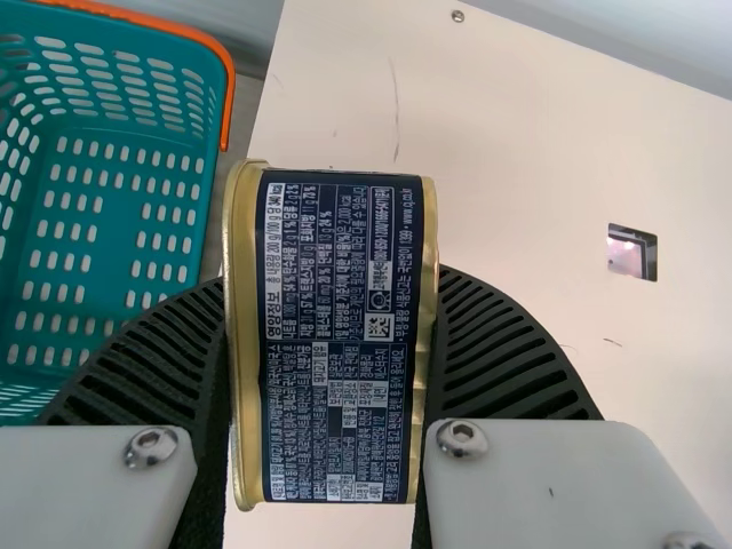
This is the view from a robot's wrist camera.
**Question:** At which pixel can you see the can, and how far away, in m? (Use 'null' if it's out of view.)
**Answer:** (344, 343), 0.104 m

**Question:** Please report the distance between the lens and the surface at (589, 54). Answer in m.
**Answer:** Roughly 0.505 m

